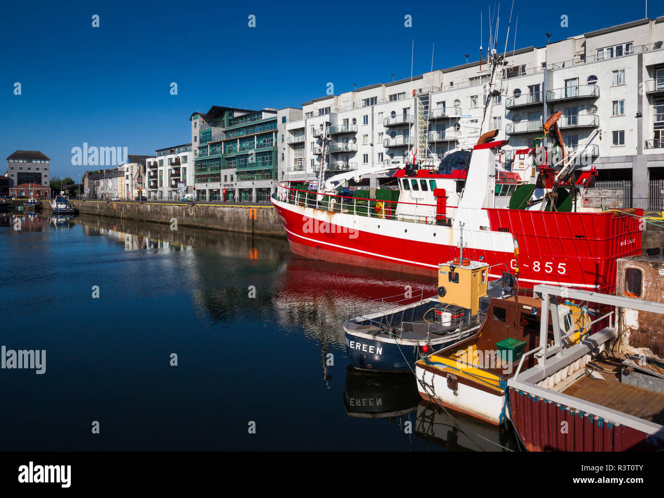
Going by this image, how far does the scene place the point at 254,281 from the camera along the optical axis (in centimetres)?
2900

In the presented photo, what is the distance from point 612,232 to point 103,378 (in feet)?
75.3

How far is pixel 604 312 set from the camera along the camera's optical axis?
1458 cm

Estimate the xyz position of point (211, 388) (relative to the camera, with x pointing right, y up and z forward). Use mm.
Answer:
(-3718, -4301, 13341)

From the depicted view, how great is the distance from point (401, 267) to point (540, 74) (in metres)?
27.1

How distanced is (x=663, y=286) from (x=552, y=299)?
4.11 meters

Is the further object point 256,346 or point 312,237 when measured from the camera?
point 312,237

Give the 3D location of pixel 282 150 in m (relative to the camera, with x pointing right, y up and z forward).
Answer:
(-8.21, 16.21, 71.22)

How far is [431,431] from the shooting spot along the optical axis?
36.7 feet

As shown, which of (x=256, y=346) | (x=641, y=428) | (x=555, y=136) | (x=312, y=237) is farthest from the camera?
(x=312, y=237)

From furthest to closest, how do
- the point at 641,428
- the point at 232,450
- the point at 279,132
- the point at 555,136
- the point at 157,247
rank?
the point at 279,132, the point at 157,247, the point at 555,136, the point at 232,450, the point at 641,428

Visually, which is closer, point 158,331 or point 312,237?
point 158,331

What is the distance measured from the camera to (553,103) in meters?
41.6

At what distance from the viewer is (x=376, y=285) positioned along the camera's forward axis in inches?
1062

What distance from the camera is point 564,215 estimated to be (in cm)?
2157

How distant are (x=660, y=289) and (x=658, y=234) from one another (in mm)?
16332

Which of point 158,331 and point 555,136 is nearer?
point 158,331

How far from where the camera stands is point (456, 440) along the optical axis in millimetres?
10737

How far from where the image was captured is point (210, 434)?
10.8 m

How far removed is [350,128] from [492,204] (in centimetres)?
3680

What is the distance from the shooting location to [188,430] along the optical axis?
11.0 meters

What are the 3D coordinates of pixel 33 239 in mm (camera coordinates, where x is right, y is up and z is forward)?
(-36641, 1126, 53171)

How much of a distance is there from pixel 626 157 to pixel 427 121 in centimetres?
2108
